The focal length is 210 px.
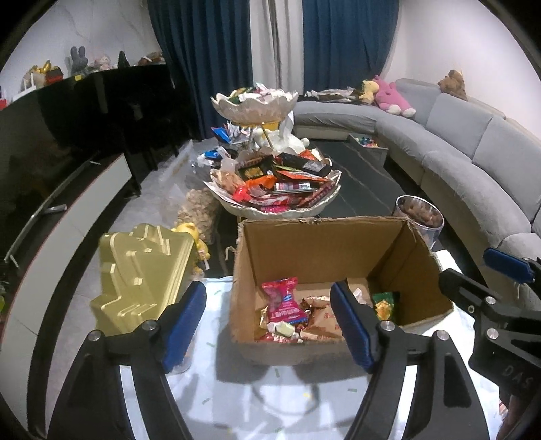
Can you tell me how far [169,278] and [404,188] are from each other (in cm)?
160.7

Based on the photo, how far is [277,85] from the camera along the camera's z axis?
1.944 metres

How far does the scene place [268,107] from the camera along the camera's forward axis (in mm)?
357

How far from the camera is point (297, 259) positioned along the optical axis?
0.975 ft

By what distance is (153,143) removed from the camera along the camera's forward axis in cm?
160.5

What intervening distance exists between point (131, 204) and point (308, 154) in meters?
1.453

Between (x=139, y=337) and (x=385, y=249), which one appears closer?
(x=139, y=337)

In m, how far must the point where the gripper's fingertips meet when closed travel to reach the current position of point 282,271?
0.191

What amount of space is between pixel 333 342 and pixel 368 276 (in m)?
0.227

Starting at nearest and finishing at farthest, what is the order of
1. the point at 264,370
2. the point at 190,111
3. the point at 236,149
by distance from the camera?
the point at 264,370
the point at 236,149
the point at 190,111

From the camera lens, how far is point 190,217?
1.407ft

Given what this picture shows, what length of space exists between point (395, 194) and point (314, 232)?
0.469 metres

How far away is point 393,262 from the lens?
281 millimetres

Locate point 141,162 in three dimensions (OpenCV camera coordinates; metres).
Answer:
(-1.132, -0.597, 1.536)

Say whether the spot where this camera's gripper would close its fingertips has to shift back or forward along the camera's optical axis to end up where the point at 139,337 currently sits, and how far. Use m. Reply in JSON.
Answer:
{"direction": "back", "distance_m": 0.066}

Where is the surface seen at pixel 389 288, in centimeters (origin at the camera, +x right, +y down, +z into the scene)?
(20.1, 9.6, 29.4)

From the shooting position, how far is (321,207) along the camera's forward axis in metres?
0.367

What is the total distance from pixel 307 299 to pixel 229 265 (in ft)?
0.559

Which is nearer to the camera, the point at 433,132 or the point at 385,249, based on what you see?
the point at 385,249

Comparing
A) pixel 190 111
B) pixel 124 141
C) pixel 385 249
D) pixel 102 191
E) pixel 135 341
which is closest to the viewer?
pixel 135 341

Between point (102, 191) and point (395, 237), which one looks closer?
point (395, 237)

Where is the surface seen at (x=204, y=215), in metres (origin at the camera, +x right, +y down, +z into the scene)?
(-0.147, -0.035, 0.465)

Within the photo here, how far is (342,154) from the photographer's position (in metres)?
0.769

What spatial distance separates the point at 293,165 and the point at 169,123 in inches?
71.56

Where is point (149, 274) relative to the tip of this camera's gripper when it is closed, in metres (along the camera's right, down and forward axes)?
(-0.145, 0.019, 0.090)

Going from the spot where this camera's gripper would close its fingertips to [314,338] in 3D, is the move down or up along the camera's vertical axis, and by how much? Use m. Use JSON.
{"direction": "down", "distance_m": 0.117}

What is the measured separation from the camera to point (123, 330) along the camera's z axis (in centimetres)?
17.0
